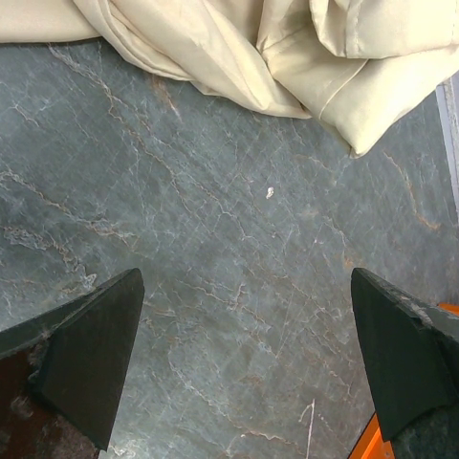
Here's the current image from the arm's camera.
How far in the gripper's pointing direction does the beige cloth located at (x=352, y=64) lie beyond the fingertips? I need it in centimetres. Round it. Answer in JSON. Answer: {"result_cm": 15}
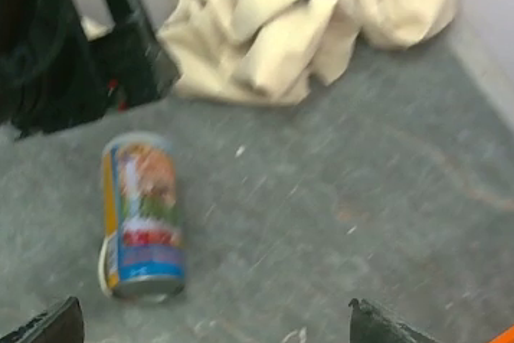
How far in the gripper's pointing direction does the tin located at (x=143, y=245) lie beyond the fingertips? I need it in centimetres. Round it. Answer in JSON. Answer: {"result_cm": 22}
